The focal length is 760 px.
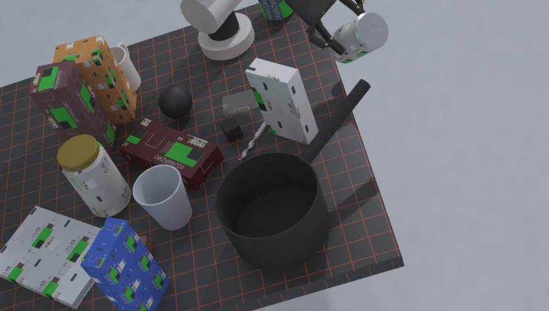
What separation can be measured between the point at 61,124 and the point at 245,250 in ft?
1.524

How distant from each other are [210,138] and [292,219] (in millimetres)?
269

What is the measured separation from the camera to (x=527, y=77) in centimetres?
242.9

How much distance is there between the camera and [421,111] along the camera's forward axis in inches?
96.62

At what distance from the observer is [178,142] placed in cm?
139.8

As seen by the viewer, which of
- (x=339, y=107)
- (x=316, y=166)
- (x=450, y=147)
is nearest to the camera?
(x=339, y=107)

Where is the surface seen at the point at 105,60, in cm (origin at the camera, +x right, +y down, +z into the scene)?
(-31.7, -17.8, 143.9)

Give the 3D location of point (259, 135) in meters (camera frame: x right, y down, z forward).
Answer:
(-0.027, -0.036, 1.404)

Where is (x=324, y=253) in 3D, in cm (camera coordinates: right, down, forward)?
(7.9, 15.4, 120.8)

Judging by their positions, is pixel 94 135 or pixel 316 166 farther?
pixel 94 135

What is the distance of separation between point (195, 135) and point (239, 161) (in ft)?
0.422

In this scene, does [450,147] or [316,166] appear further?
[450,147]

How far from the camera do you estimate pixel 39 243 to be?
136.0 centimetres

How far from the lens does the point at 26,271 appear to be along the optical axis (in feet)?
4.350

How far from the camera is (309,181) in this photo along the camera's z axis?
49.49 inches

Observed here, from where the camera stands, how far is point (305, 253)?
1194mm

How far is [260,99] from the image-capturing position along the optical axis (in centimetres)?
133.4

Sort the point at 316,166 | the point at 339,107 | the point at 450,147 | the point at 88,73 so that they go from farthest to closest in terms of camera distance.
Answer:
the point at 450,147 → the point at 88,73 → the point at 316,166 → the point at 339,107

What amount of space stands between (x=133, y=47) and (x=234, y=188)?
56.7 centimetres

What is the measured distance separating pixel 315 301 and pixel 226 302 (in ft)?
3.115

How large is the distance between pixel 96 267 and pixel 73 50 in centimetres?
51.9

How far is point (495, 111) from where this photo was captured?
237.3 cm
